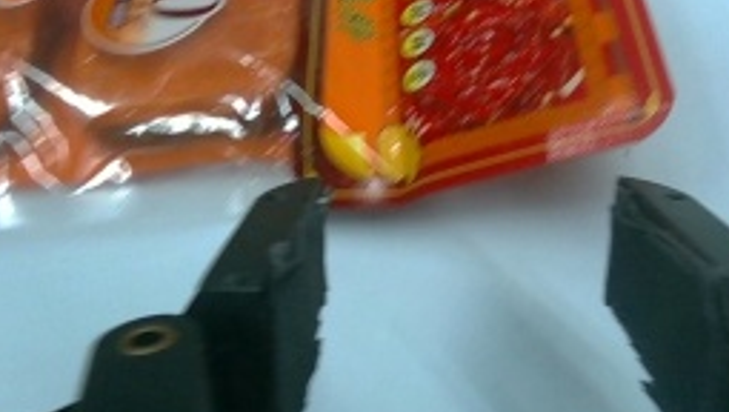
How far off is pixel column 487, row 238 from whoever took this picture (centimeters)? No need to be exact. Maybe 15 centimeters.
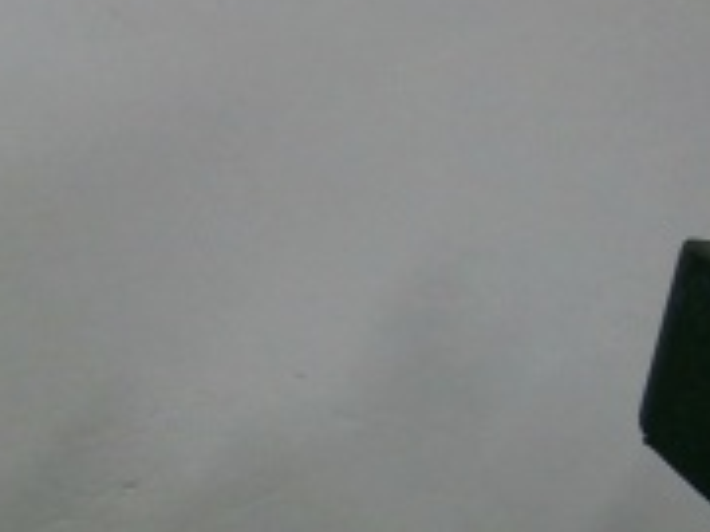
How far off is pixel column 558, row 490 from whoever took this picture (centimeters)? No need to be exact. Maybe 14 centimeters.
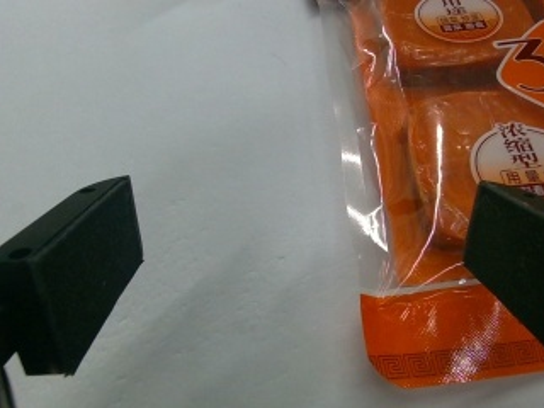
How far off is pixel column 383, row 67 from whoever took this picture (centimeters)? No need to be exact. Maybe 15 centimeters.
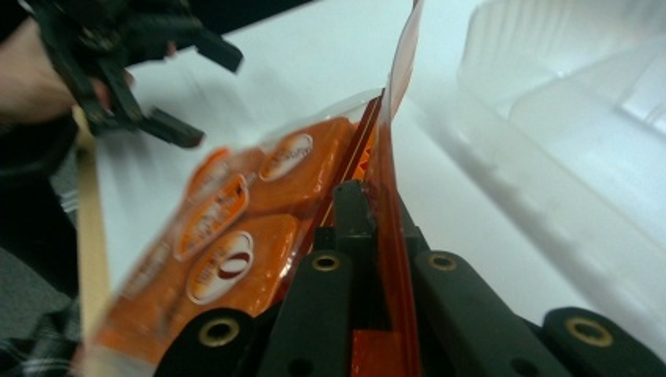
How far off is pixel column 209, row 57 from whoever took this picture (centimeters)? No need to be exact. Maybe 31 centimeters.
